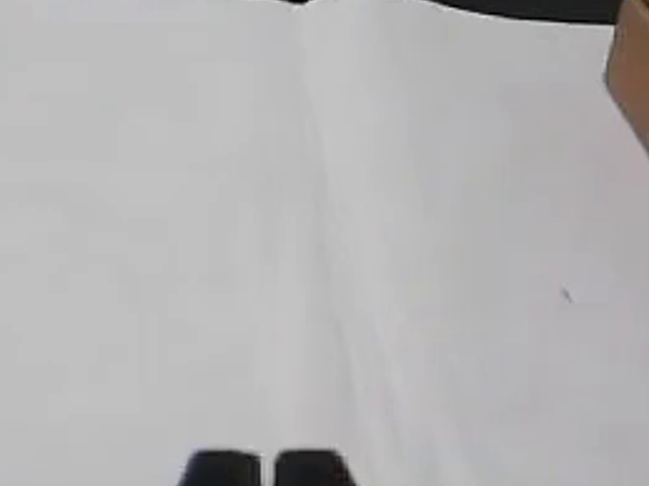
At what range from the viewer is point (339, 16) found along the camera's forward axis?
1.723 feet

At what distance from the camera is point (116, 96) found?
17.76 inches

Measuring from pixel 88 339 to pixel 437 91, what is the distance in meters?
0.202

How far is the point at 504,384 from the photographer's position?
360mm

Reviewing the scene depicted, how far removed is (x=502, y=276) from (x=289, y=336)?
0.264ft

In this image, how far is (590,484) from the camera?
334 millimetres

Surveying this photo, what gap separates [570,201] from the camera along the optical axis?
0.442 m

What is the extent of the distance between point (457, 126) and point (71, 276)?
6.82 inches

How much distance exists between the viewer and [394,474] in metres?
0.324

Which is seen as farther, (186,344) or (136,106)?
(136,106)

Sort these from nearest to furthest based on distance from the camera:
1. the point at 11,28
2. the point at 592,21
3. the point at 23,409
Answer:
the point at 23,409 < the point at 11,28 < the point at 592,21

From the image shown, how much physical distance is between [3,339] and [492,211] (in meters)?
0.177

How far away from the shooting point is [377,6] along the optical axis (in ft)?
1.754

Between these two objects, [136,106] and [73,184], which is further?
[136,106]

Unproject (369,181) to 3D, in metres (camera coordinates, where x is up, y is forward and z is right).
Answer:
(0.021, 0.431, 0.016)

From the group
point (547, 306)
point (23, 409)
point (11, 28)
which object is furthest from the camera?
point (11, 28)

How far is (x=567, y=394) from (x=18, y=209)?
0.580 feet

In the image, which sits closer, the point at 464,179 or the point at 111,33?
the point at 464,179

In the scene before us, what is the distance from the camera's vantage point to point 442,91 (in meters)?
0.490

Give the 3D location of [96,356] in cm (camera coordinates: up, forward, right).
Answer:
(-3.2, 34.0, -6.3)

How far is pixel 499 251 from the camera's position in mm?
411

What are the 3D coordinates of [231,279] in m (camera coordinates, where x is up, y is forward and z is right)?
(-0.011, 0.377, -0.028)

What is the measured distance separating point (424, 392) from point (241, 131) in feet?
0.453
